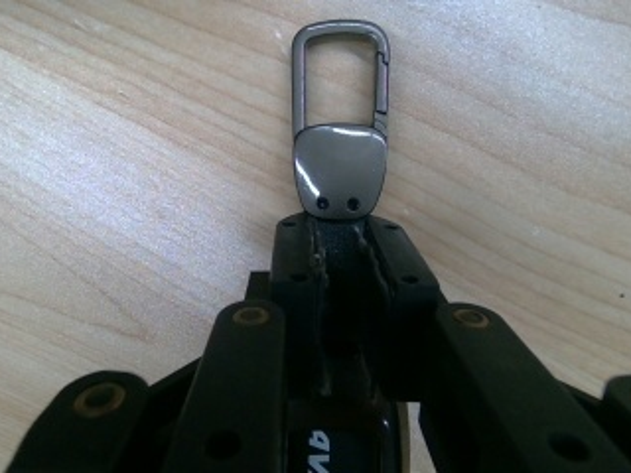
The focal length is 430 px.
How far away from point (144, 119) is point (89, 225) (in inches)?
1.19

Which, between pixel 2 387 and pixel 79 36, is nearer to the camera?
pixel 79 36

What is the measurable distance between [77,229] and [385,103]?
0.265 ft

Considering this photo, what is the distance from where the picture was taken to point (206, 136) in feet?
0.330

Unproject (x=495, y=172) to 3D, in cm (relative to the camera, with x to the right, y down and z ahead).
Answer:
(4.3, -1.5, 10.4)

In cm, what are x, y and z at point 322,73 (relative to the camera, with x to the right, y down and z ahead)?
(0.2, -3.7, 9.8)

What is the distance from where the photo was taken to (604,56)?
0.324 ft

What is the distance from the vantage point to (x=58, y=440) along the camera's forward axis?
0.050 metres

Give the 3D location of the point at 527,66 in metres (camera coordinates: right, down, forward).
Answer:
(0.048, -0.039, 0.099)

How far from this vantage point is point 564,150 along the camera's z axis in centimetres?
10.4

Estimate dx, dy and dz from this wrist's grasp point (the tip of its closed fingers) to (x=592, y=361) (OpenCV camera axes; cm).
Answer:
(7.0, 2.7, 0.5)

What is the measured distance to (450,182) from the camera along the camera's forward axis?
4.13 inches

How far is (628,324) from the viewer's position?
0.115 m

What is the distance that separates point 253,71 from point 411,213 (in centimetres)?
5.0

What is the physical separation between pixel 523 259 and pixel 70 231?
114mm

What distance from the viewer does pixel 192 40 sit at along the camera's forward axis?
9.5 centimetres

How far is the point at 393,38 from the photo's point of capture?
0.097 meters

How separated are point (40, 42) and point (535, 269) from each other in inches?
5.14

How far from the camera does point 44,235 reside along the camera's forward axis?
10.5cm

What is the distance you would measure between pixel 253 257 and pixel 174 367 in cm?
3.8

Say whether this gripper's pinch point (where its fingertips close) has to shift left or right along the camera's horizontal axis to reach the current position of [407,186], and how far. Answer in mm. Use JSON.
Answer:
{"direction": "right", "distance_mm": 17}

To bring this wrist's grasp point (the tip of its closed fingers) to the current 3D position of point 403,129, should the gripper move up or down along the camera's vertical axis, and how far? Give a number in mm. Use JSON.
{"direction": "up", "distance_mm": 32}

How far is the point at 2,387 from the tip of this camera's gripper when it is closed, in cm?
9.8
